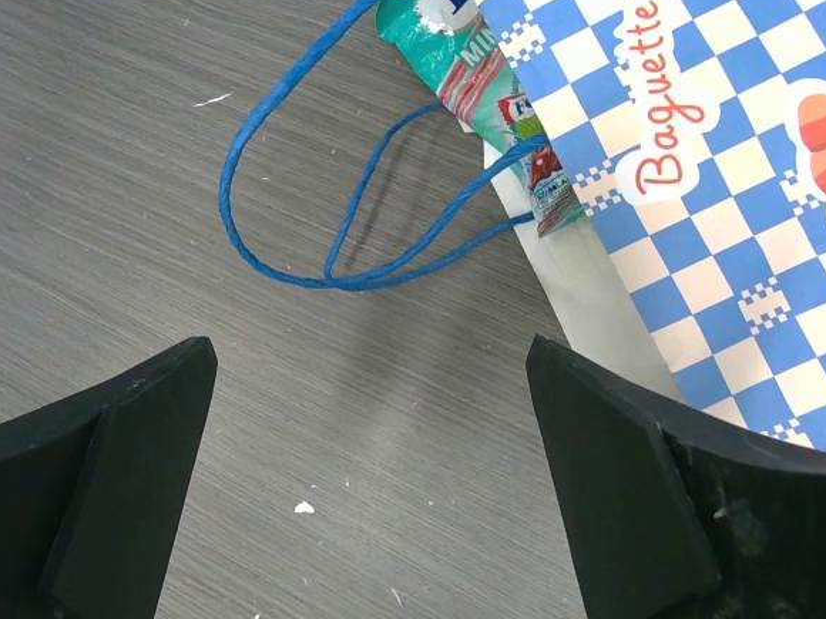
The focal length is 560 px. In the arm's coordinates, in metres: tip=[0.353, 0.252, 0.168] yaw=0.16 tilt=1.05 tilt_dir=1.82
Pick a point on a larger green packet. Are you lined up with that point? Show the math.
Larger green packet: at (436, 27)
Going straight down, the gripper lands at: (418, 365)
Offset right in the picture ~ 0.016 m
Offset up in the picture ~ 0.163 m
Picture right, in the arm's axes = (cos(yaw), sin(yaw)) = (cos(0.16), sin(0.16)) = (0.987, 0.159)
Picture up, in the arm's axes = (-sin(yaw), cos(yaw)) = (-0.159, 0.987)
Move = offset right * picture right + offset up * picture up = 0.016 * (0.987, 0.159) + 0.163 * (-0.159, 0.987) = (-0.010, 0.163) m
Goal = tip + move = (0.353, 0.252) + (-0.010, 0.163) = (0.343, 0.415) m
Length of the move = sqrt((-0.010)**2 + 0.163**2) = 0.163 m
Lined up (within 0.02 m)? 0.163 >= 0.02, so no
